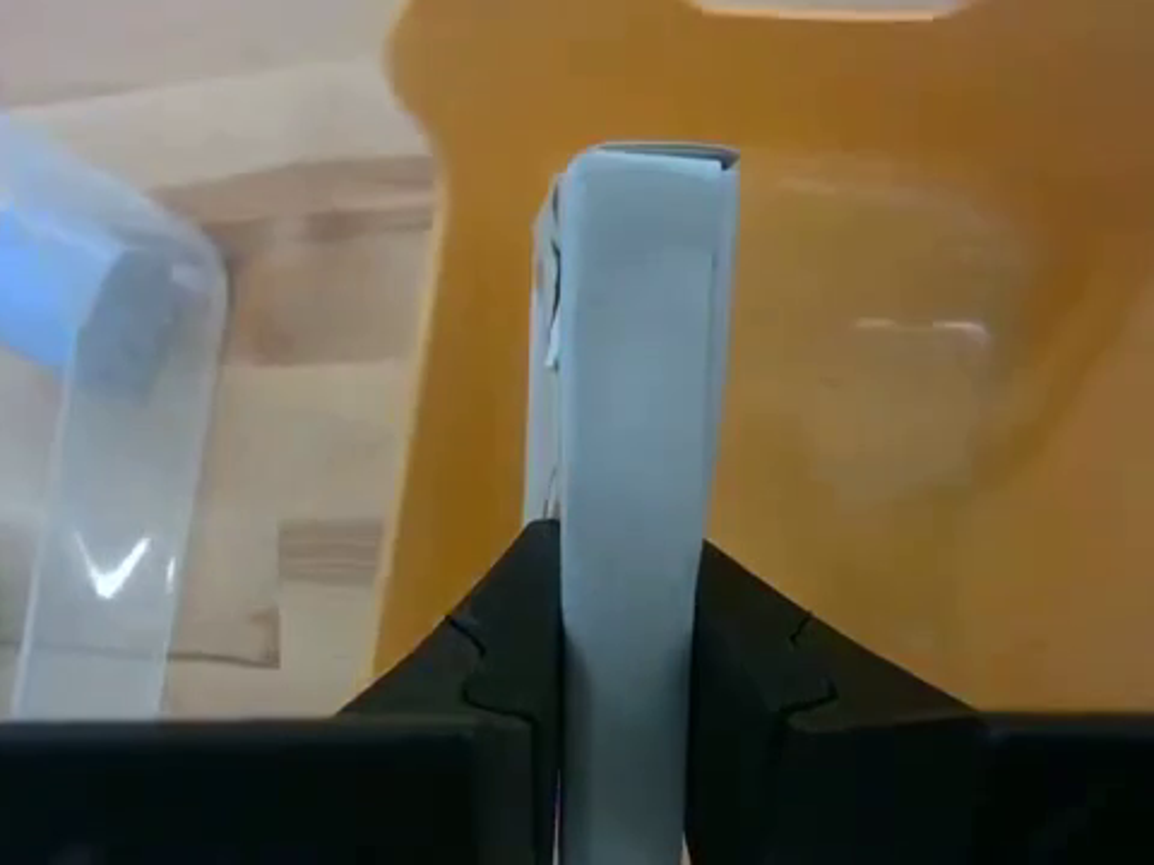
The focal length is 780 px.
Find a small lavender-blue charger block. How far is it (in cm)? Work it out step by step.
Location: (75, 289)
Edges: (50, 367), (100, 231)
Apparent span = √((100 - 50)² + (367 - 231)²) = 145 px
True span ≈ 4.7 cm
Depth = focal length × true span / apparent span = 780 × 4.7 / 145 = 25.3 cm
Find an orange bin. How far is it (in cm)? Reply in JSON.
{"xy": [1015, 488], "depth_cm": 17.8}
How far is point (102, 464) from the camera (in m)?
0.246
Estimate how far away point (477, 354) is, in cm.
21.1
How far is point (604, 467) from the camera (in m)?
0.072
